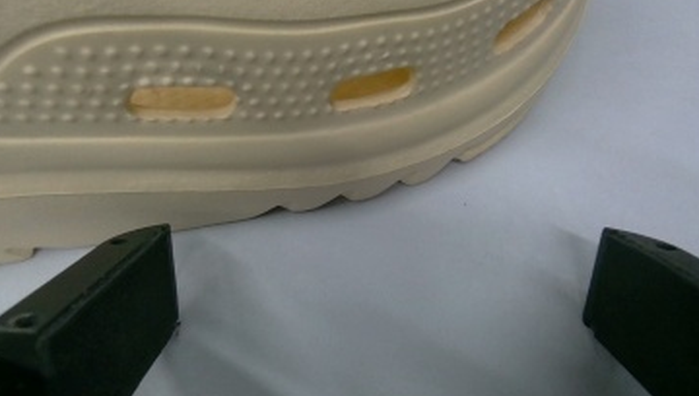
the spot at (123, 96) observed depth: 2.8 inches.
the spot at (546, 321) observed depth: 4.1 inches.
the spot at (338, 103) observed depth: 3.4 inches.
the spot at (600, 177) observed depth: 4.8 inches.
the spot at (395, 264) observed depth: 4.3 inches.
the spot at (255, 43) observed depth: 2.7 inches.
